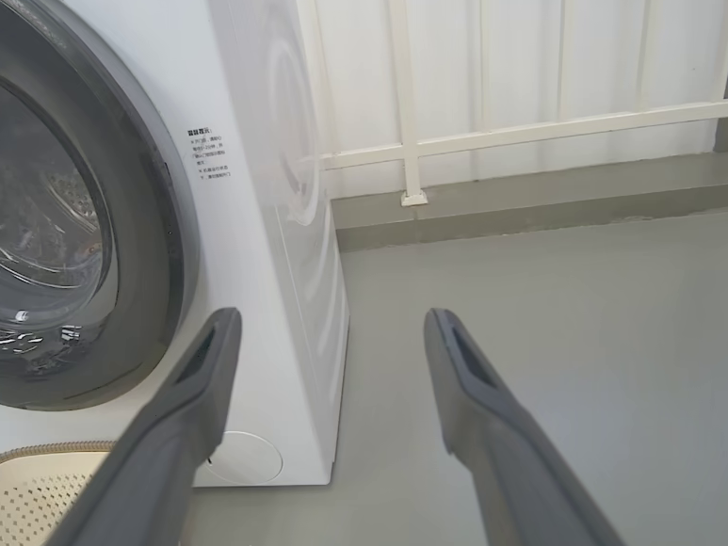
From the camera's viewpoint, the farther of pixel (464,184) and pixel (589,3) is pixel (464,184).
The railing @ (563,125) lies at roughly 1.21 meters from the camera.
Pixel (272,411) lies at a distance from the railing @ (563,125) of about 1.05 meters.
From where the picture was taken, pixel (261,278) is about 0.45 meters away.
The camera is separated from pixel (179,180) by 0.39 meters.
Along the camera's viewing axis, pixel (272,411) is 0.54 meters out.
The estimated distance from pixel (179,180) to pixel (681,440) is 0.66 meters.
